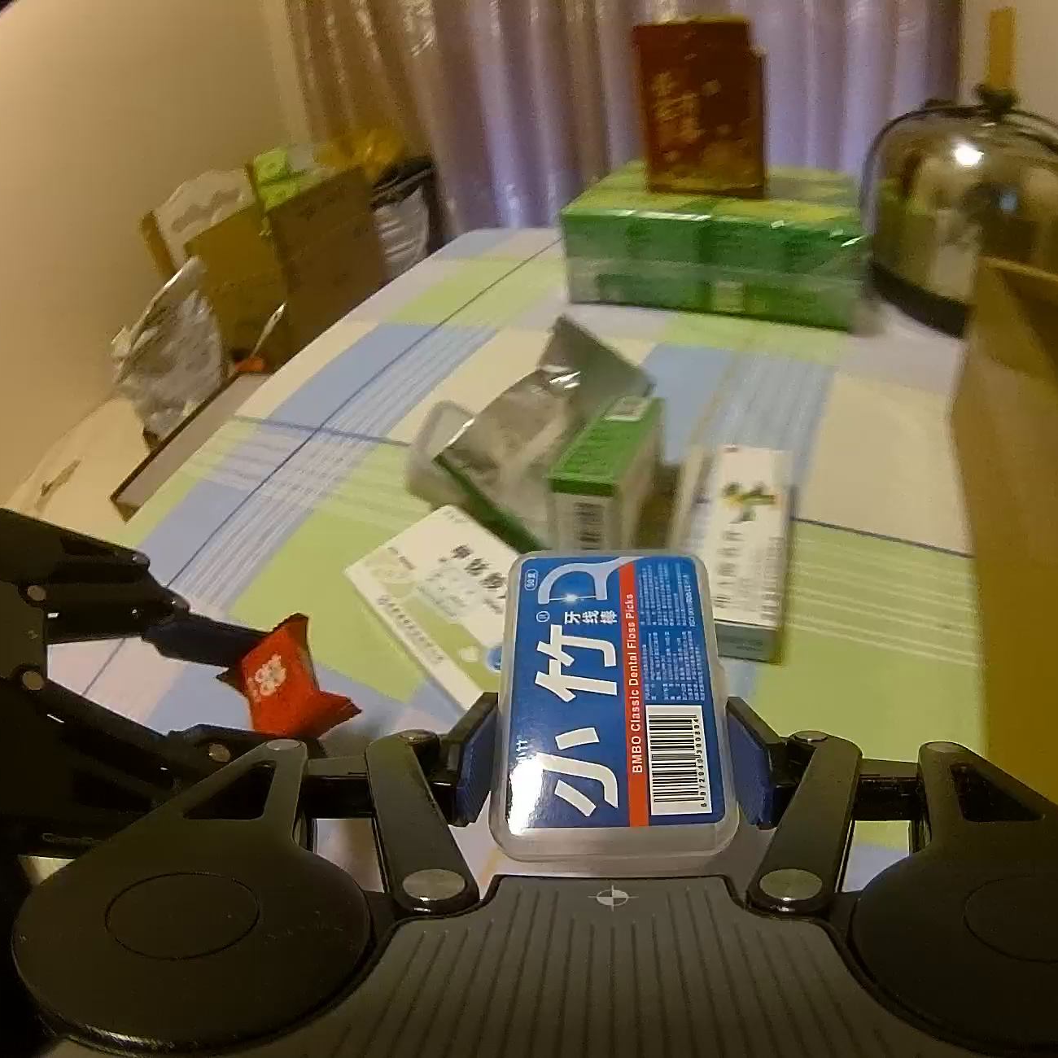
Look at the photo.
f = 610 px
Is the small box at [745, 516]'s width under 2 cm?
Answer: No
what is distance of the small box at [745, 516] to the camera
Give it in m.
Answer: About 0.286 m
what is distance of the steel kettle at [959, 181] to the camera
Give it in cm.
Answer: About 37.7 cm
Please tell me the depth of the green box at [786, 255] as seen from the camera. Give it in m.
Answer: About 0.422 m
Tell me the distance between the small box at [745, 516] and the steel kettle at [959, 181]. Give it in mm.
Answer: About 392 mm
